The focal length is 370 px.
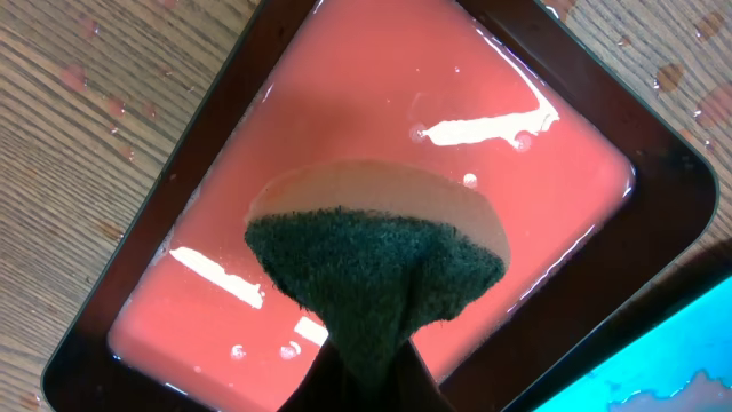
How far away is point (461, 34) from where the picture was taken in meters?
0.159

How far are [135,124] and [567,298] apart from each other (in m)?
0.226

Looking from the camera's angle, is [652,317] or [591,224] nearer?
[591,224]

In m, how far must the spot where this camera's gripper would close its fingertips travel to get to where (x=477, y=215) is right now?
0.107

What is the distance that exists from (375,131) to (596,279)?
0.411ft

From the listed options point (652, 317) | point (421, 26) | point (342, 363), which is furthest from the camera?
point (652, 317)

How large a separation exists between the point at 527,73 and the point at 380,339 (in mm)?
142

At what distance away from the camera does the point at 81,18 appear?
0.531 feet

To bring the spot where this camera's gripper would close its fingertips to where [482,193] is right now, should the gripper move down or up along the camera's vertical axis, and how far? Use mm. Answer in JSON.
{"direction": "up", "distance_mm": 40}

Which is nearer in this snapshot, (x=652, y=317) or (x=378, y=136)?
(x=378, y=136)

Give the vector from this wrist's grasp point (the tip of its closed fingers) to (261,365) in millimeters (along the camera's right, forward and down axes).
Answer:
(-61, 121, 59)

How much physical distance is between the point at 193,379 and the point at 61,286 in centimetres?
8.9

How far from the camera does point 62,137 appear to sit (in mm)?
178

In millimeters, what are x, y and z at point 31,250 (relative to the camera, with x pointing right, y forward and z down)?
(-179, 196, 23)

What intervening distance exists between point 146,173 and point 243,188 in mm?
49

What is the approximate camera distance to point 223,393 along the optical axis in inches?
8.72

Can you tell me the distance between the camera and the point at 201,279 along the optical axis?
19.8cm

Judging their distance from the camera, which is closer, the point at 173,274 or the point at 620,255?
the point at 620,255

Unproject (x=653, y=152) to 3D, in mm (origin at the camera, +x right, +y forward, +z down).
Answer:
(121, 155, -23)

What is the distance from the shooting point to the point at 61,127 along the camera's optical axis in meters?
0.176

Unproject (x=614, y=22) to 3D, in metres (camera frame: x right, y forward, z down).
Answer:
(0.110, 0.163, -0.082)

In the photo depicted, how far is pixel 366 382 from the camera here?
73 millimetres

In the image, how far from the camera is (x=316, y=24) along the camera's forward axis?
0.158 metres

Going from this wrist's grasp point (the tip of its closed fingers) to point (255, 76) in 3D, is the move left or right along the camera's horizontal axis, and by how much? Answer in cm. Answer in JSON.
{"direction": "left", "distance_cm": 4.6}

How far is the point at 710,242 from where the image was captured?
19.7 cm

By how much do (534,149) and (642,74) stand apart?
59mm

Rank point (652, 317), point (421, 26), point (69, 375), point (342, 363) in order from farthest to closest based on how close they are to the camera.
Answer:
point (652, 317) > point (69, 375) > point (421, 26) > point (342, 363)
